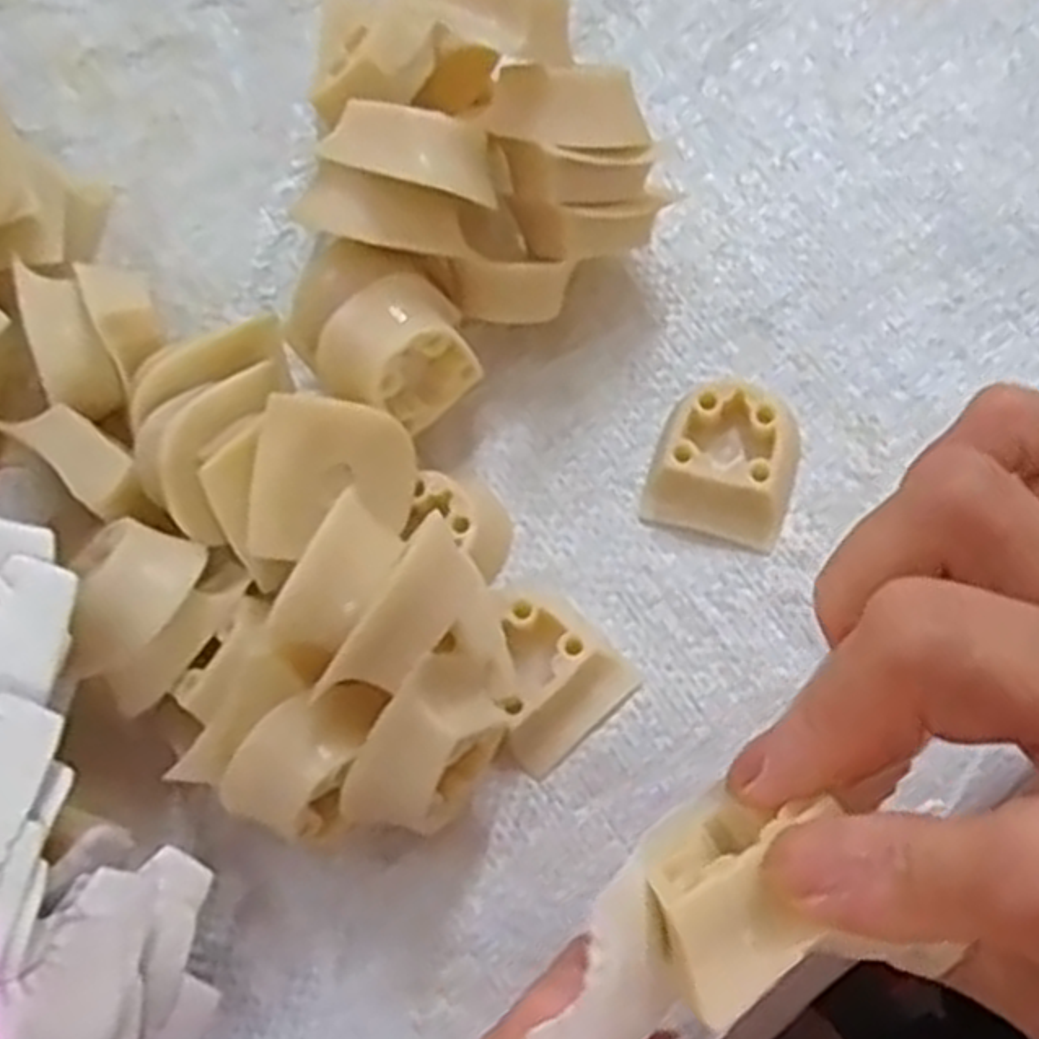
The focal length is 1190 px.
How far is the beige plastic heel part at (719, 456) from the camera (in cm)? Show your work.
Edge pixels: (748, 383), (704, 539)
Actual size ≈ 4.4 cm
Size in pixels = √((748 − 704)² + (539 − 383)²) = 162 px
Distance = focal length × actual size / size in pixels = 1190 × 4.4 / 162 = 32.3 cm
